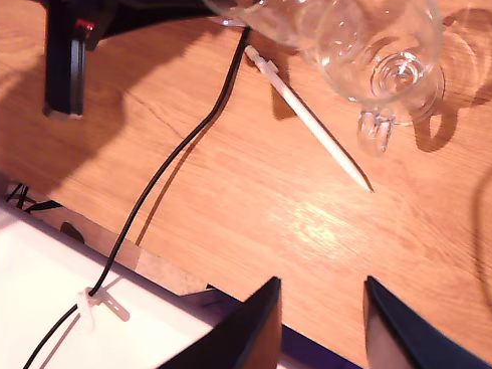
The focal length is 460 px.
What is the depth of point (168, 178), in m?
0.392
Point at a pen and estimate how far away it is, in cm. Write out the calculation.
Pixel: (308, 118)
Edges: (248, 45), (370, 191)
Size in pixels = √((370 - 248)² + (191 - 45)²) = 190 px
Real size ≈ 15.1 cm
Depth = focal length · real size / size in pixels = 460 · 15.1 / 190 = 36.6 cm
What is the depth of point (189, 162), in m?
0.386
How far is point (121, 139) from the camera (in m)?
0.406
